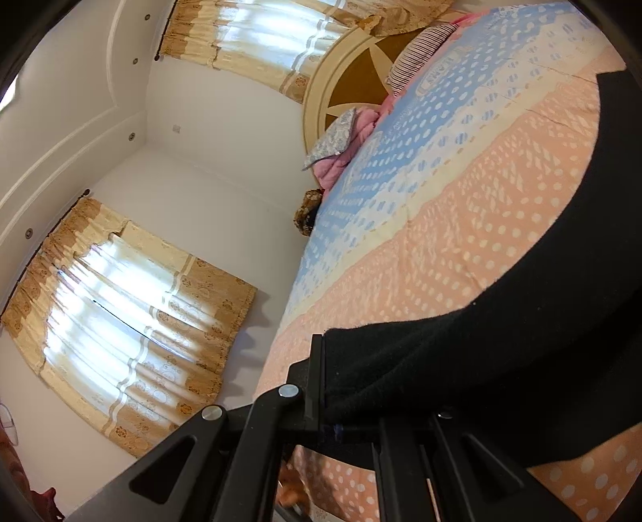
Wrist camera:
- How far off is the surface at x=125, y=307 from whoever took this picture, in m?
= 1.27
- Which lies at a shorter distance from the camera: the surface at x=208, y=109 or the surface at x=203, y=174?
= surface at x=208, y=109
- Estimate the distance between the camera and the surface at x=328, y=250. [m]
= 0.77
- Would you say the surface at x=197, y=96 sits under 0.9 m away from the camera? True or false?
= false
